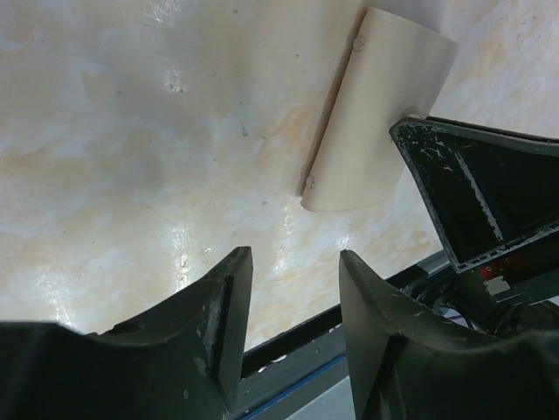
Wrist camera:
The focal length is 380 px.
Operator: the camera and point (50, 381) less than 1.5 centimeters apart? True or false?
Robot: False.
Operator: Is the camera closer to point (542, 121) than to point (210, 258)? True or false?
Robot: False.
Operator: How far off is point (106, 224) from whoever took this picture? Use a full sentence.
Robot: The z-distance from the camera to point (106, 224) is 15.6 centimeters.
